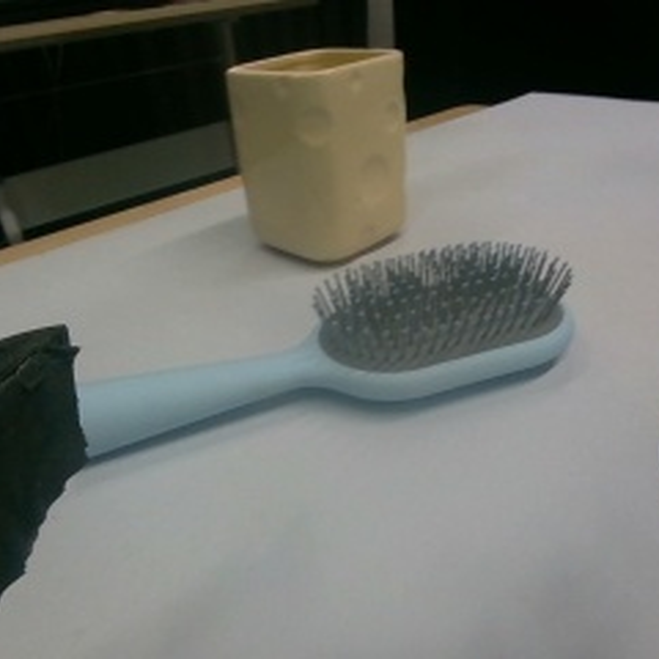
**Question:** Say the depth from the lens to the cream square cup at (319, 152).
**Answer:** 32 centimetres

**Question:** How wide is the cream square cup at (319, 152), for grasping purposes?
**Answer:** 10 centimetres

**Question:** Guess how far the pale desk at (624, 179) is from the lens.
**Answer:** 44 centimetres

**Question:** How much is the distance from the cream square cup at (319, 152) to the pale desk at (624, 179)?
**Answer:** 26 centimetres

